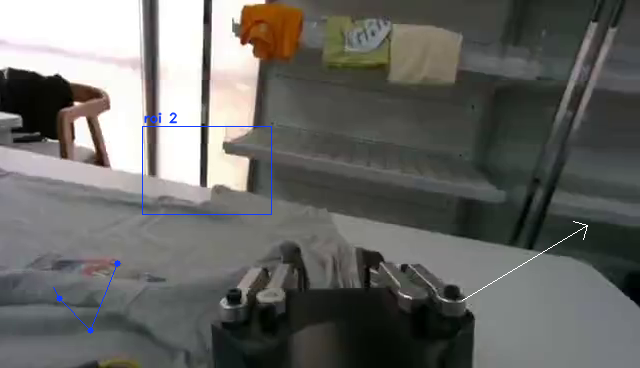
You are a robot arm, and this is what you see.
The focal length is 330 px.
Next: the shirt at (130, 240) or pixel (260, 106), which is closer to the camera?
The shirt at (130, 240).
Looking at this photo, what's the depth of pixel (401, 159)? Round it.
4 ft.
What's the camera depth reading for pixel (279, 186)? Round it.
5 ft.
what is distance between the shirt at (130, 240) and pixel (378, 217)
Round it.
4 ft.
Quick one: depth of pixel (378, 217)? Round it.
5 ft.
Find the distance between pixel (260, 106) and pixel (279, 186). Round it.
1 ft.
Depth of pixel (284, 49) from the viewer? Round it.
3 ft.
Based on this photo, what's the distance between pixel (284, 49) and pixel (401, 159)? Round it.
2 ft.
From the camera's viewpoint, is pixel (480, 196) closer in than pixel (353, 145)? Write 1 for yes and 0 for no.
1
